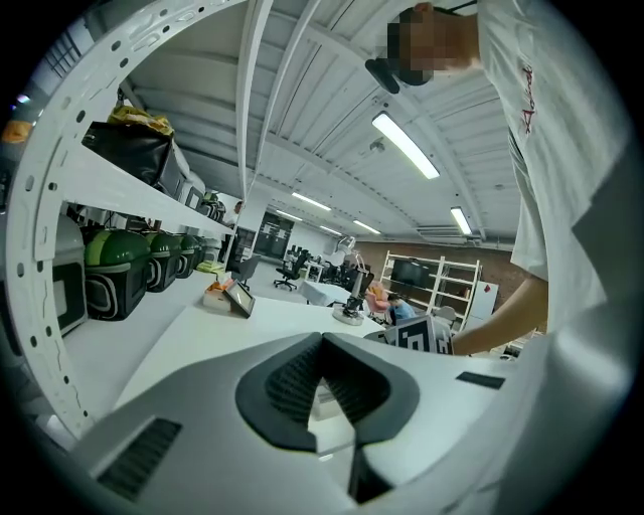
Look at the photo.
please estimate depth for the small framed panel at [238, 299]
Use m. 0.4 meters
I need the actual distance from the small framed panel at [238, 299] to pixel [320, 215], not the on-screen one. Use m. 4.9 meters
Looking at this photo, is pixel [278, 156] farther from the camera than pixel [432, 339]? Yes
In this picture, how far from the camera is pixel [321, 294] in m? 1.6 meters
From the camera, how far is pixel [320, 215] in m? 5.1 meters
